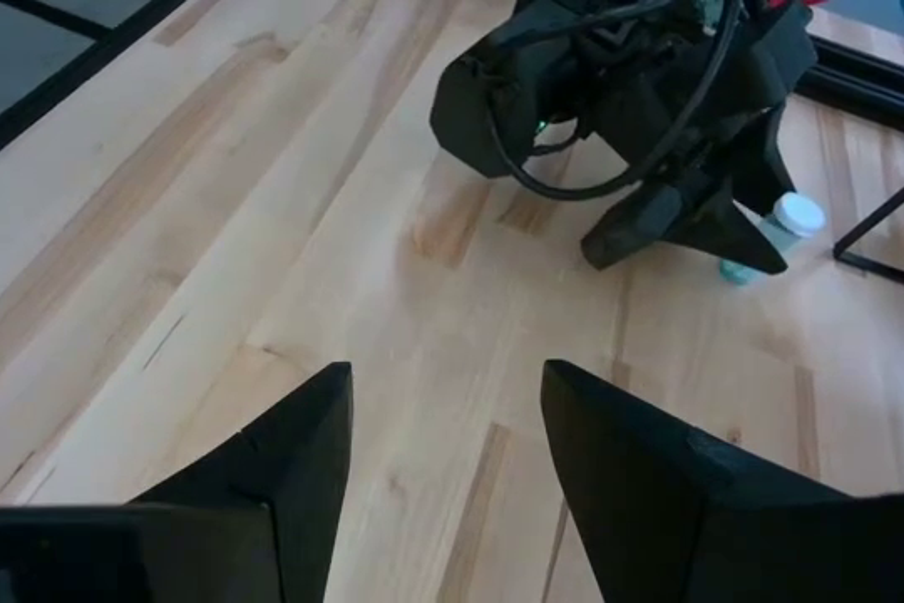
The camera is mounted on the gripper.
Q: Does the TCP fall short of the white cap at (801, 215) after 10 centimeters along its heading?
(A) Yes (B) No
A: A
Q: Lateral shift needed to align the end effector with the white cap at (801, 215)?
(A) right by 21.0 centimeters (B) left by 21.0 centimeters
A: A
